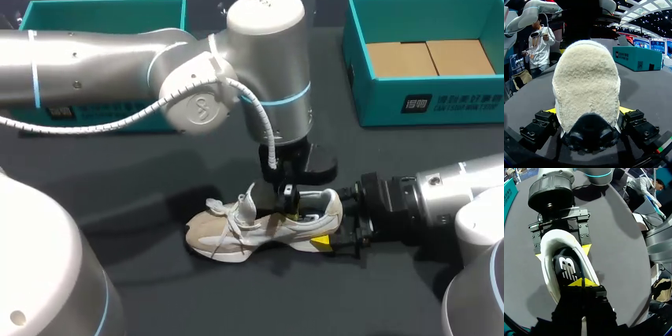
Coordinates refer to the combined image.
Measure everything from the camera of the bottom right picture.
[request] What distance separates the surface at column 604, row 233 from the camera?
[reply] 0.228 meters.
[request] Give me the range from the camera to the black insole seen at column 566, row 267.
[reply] 0.145 meters.
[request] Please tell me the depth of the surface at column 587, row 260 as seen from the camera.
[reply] 0.109 meters.
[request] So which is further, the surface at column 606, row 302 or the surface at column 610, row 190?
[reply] The surface at column 610, row 190.
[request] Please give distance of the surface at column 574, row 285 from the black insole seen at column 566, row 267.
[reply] 0.057 meters.
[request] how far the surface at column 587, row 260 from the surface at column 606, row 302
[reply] 0.065 meters.
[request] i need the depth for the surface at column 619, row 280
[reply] 0.211 meters.
